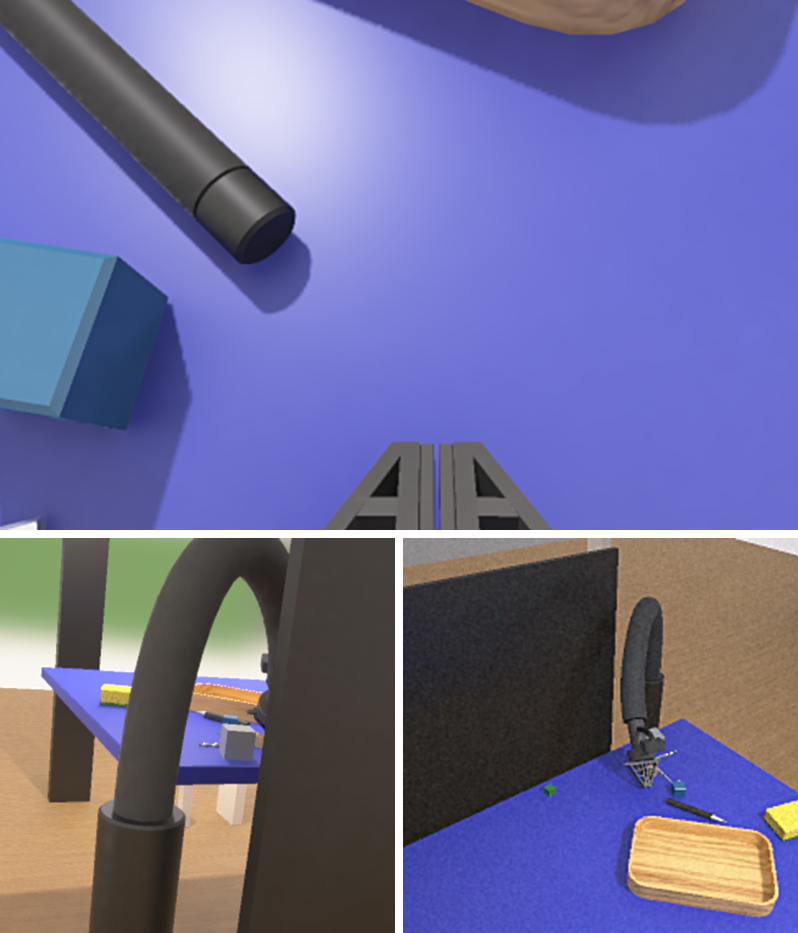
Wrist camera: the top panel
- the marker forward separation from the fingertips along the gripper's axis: 5.7 centimetres
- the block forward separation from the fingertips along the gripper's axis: 0.7 centimetres
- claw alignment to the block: left: 6.5 centimetres, up: 2.3 centimetres
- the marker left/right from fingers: left: 6.9 centimetres
